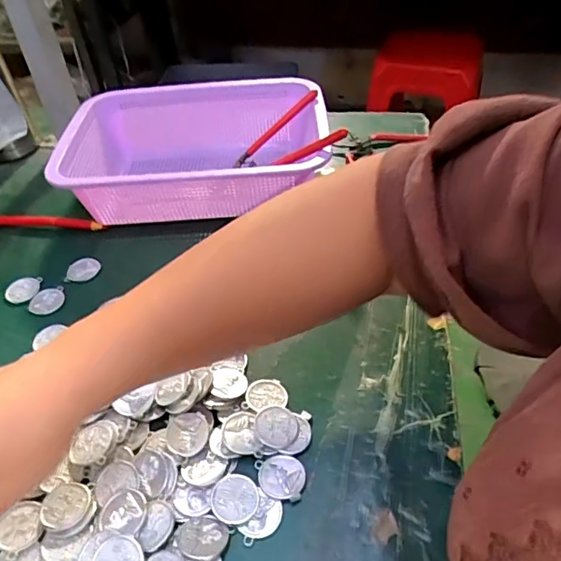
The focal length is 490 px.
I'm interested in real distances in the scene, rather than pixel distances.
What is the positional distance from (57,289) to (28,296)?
0.085 feet

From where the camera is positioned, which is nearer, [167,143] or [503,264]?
[503,264]

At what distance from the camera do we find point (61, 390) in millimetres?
243

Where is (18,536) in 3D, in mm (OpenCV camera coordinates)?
(-157, 153, 297)

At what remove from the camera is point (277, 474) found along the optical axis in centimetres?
31.4

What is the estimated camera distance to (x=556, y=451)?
19.8cm

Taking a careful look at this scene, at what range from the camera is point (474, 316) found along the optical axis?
0.865 feet

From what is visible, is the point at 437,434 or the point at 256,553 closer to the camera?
the point at 256,553

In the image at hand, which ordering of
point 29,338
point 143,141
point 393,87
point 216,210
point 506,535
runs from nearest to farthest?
point 506,535, point 29,338, point 216,210, point 143,141, point 393,87

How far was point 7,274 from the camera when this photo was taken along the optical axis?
46.2 cm

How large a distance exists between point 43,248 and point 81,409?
28.5 centimetres

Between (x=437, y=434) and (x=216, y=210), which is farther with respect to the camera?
(x=216, y=210)

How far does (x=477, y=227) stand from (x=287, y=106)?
1.286 feet

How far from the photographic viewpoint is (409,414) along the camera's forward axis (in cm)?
34.1

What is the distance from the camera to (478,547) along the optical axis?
0.212 meters

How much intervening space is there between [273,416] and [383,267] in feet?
0.420

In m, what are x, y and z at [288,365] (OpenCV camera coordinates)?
(0.006, 0.065, 0.375)

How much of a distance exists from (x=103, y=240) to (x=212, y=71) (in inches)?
59.93

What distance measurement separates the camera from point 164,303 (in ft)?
0.830

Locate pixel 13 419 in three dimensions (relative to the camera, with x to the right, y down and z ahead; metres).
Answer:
(-0.128, 0.066, 0.237)

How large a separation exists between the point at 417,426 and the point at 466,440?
83.7cm

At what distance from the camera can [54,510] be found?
30.1cm

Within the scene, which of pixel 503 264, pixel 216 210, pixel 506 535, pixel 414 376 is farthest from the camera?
pixel 216 210
